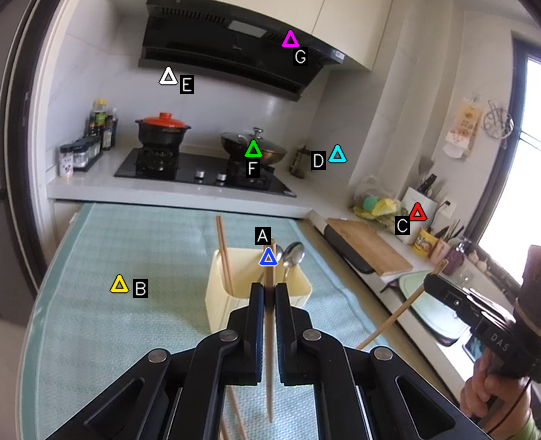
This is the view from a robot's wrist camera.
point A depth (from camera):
0.137 m
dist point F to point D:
0.497 m
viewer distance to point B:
0.396 m
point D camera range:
1.159 m
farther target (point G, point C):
Point C
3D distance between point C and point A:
1.037 m
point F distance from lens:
0.909 m
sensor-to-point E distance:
0.932 m
